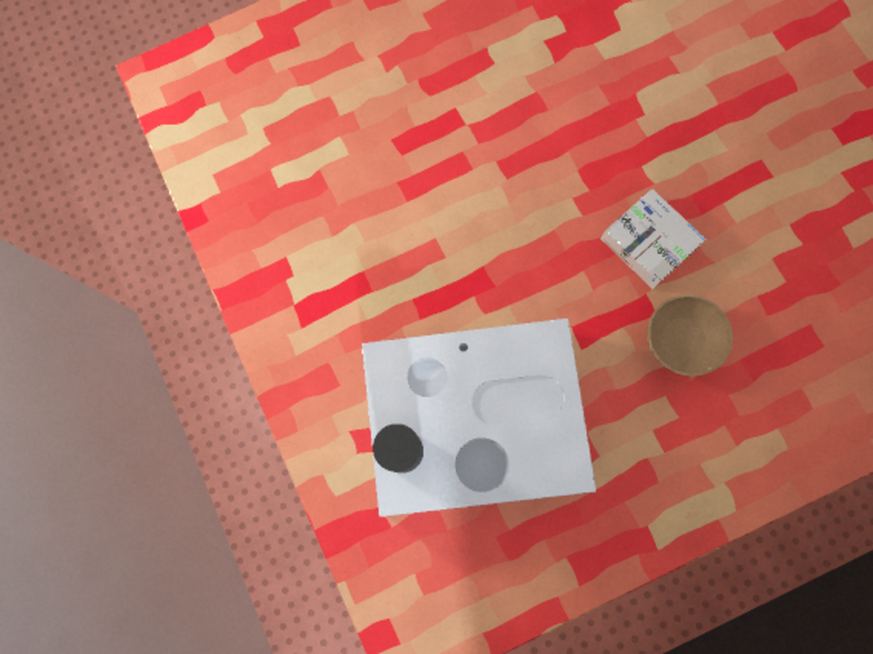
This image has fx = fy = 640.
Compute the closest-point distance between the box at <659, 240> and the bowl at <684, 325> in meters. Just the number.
0.020
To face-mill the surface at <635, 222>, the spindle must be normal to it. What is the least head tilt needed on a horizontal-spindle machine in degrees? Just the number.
90
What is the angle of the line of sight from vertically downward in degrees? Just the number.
14
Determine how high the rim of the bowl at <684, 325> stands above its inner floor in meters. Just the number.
0.019
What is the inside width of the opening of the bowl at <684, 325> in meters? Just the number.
0.079
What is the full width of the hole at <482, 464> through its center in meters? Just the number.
0.052
